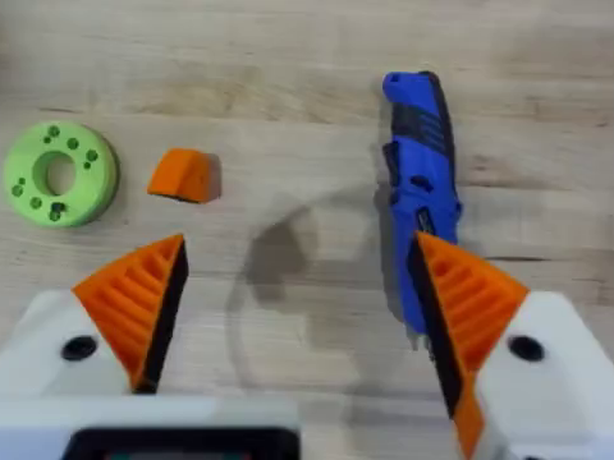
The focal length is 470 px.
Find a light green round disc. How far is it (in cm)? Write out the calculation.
Pixel: (53, 139)
Edges: (4, 174), (117, 174)
Size in pixels = 117 - 4 = 113 px
True size ~ 9.2 cm
Distance = focal length * true size / size in pixels = 470 * 9.2 / 113 = 38.3 cm
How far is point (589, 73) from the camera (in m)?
0.389
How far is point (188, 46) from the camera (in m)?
0.403
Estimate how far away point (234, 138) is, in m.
0.400
